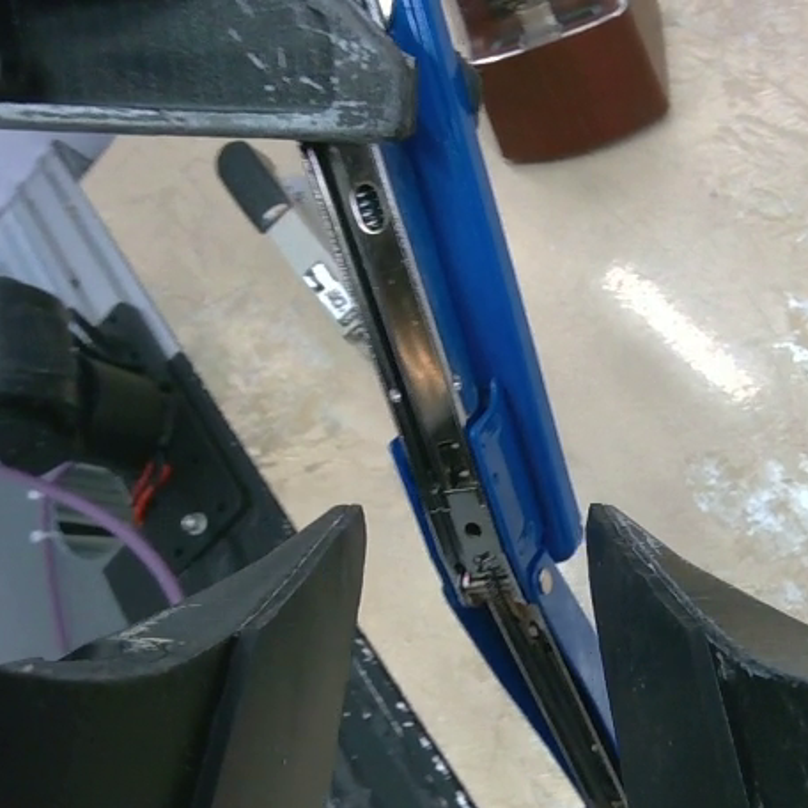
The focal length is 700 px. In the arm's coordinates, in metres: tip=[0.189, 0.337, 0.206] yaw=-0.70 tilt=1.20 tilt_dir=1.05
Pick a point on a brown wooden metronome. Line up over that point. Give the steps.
Brown wooden metronome: pixel (573, 69)
Spot straight below the gripper: (482, 523)
Offset right in the image ≈ -0.008 m, after correcting for the viewing angle (in raw pixels, the point is right of the landing spot)
Offset up in the image ≈ 0.233 m
Image right, in the arm's axes = (cos(yaw), sin(yaw)) = (cos(-0.70), sin(-0.70)) = (0.765, -0.644)
Image up, in the arm's axes = (-sin(yaw), cos(yaw)) = (0.644, 0.765)
Move = offset right · image right + offset up · image up = -0.008 · (0.765, -0.644) + 0.233 · (0.644, 0.765) = (0.144, 0.183) m
Goal = tip + move = (0.189, 0.337) + (0.144, 0.183) = (0.333, 0.520) m
Distance to move = √(0.144² + 0.183²) = 0.233 m
Lined up to begin with (within 0.02 m)? 0.233 ≥ 0.02, so no
